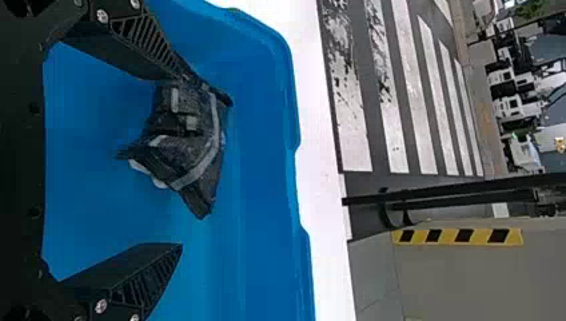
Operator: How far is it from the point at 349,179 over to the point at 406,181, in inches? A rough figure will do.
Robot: 38 in
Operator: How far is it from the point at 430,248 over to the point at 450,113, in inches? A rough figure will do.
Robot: 115 in
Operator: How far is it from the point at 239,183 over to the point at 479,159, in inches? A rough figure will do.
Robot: 235 in
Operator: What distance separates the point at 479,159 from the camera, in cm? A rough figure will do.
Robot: 515 cm
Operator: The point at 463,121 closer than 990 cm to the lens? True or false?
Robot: true
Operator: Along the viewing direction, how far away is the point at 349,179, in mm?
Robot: 1931 mm
